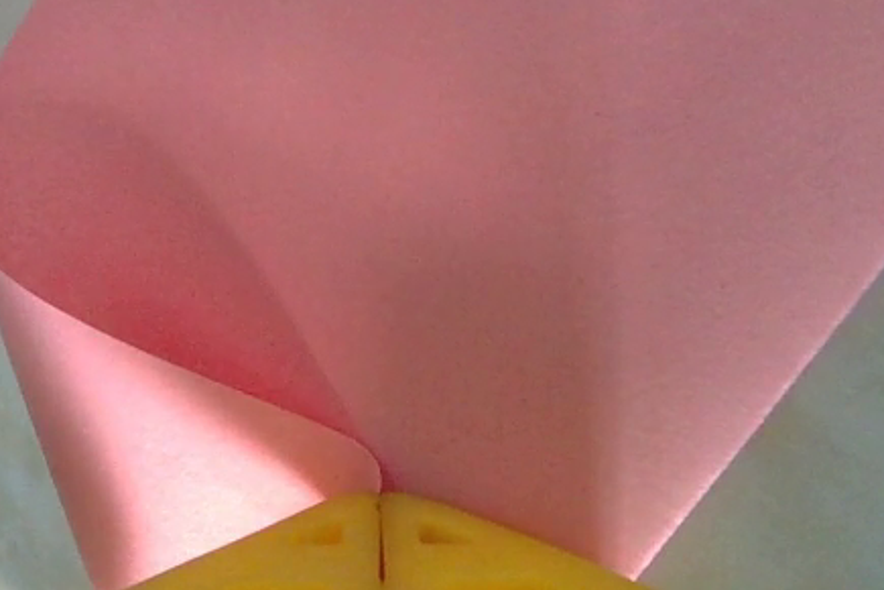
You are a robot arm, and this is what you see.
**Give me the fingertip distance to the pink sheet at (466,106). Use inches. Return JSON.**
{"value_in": 2.0}

